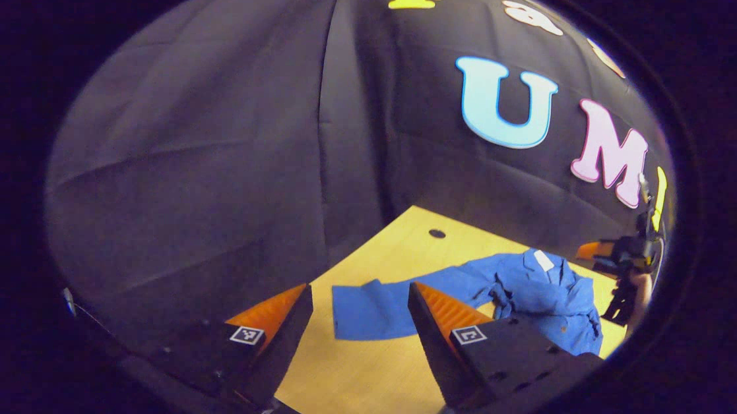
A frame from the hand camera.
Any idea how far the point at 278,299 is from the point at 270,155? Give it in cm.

54.4 centimeters

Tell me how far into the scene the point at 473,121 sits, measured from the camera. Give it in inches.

20.7 inches

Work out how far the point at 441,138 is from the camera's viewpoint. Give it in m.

0.605 meters

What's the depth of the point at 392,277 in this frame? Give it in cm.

42.2 centimeters

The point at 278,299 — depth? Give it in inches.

4.3 inches

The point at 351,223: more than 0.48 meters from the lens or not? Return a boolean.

True

